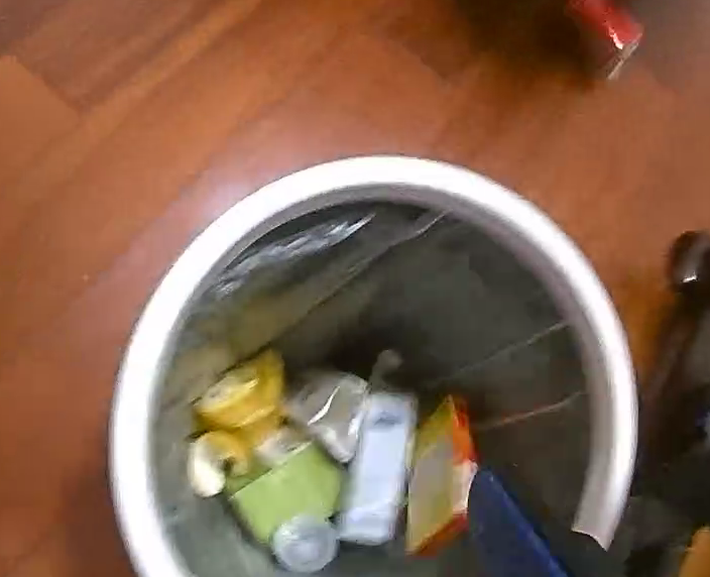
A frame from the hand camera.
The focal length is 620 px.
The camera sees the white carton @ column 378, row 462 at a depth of 38.8 cm.
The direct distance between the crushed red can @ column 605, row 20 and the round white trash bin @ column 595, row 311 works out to 51.5 cm.
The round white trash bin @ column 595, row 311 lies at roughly 29.0 cm from the camera.
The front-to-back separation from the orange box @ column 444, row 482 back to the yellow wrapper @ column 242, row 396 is 8.0 cm.
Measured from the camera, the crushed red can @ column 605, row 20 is 64.5 cm away.
